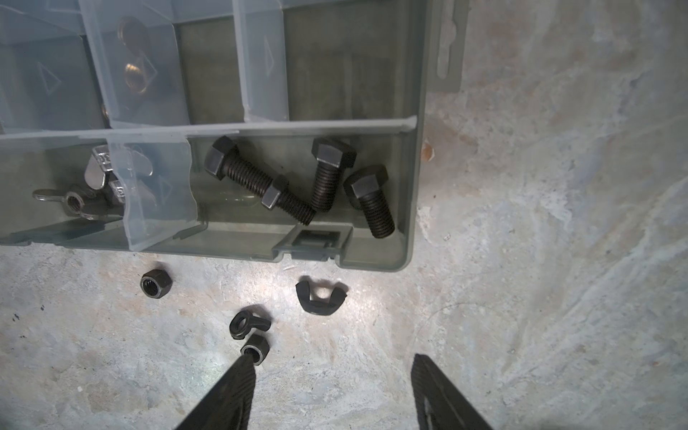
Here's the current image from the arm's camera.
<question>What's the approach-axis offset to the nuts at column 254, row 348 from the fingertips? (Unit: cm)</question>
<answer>approximately 8cm</answer>
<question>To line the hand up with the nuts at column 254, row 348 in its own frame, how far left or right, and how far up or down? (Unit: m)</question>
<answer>0.06m to the left, 0.09m down</answer>
